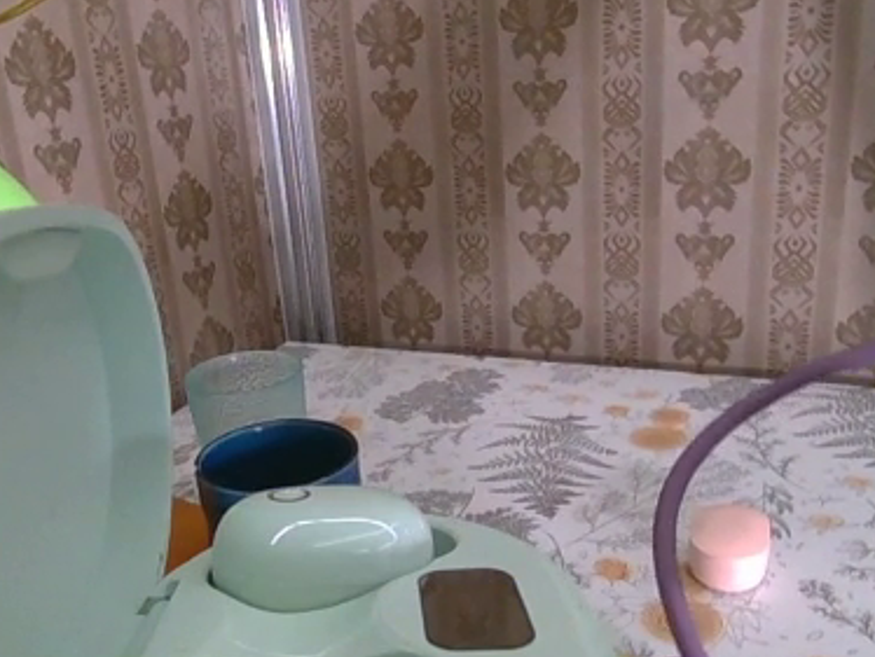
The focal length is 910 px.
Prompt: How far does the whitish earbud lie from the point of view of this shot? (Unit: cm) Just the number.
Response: 8.0

